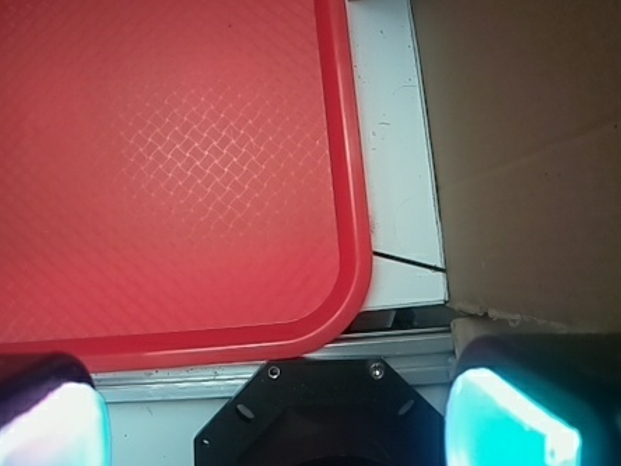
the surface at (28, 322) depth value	0.27m
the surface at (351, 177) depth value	0.28m
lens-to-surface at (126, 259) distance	0.27m
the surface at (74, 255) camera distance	0.27m
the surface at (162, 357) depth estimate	0.26m
